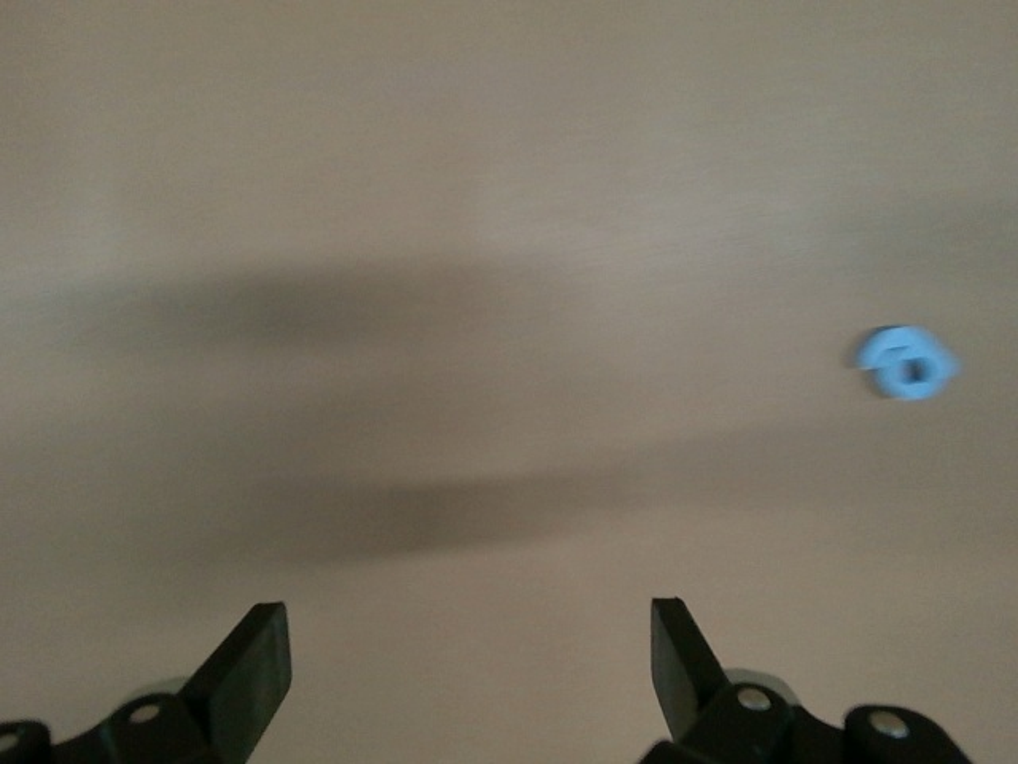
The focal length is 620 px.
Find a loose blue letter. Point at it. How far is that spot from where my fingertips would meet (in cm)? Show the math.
Where the fingertips would meet: at (472, 608), depth ≈ 16.4 cm
Loose blue letter: at (902, 363), depth ≈ 24.9 cm
Forward = object depth - fingertip depth = 24.9 - 16.4 = 8.5 cm
Right of the fingertips ≈ 17.0 cm
Down from the fingertips ≈ -6.8 cm
Distance = √(forward² + right² + down²) = √(8.5² + 17.0² + (-6.8)²) = 20.2 cm
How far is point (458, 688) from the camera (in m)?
0.275
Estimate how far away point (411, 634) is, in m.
0.269
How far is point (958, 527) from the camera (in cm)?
26.4
